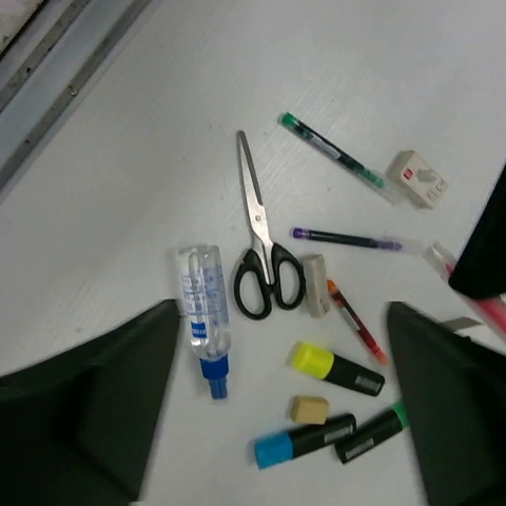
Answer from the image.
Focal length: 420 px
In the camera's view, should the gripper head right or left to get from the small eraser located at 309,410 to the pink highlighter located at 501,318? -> right
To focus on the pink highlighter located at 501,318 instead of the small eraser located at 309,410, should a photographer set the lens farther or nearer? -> nearer
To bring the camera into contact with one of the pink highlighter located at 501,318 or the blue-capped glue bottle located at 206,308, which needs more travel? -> the blue-capped glue bottle
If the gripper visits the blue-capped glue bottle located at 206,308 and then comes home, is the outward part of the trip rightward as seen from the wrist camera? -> no
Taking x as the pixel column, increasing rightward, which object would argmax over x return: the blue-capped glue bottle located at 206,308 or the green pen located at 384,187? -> the green pen
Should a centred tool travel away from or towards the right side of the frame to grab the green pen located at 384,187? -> towards
